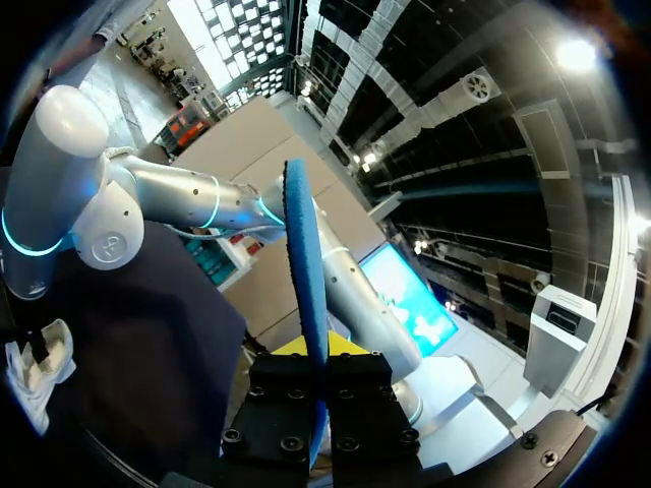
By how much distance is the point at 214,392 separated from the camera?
485 millimetres

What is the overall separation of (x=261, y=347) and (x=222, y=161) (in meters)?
2.17

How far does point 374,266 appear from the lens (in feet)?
6.35

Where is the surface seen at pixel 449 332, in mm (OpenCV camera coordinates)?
(1091, 729, 1546)

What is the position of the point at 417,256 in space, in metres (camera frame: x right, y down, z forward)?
(4.042, 0.322, 8.677)

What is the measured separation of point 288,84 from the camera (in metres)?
7.20

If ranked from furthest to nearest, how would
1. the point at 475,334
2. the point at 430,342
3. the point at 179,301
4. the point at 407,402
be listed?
the point at 475,334 > the point at 430,342 > the point at 179,301 > the point at 407,402

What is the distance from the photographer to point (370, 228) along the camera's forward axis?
2.13 meters

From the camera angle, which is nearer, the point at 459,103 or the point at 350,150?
the point at 459,103

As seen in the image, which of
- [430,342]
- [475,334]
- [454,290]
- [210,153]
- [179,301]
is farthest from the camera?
[454,290]

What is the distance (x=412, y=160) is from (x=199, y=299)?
265.36 inches

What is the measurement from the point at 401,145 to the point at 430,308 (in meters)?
5.43

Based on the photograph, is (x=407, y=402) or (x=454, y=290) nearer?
(x=407, y=402)

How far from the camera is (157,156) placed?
2.59m

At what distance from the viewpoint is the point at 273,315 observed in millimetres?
2150

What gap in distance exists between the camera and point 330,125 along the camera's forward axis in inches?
294.29

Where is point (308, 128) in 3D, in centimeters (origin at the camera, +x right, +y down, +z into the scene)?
(-63.0, -506.6, 802.7)

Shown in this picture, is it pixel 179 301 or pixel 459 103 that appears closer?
pixel 179 301

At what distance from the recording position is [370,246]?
6.969ft

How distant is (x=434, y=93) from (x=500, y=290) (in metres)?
6.06

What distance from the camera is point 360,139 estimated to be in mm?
6911

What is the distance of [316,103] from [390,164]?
3866mm

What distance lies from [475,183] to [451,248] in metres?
3.16
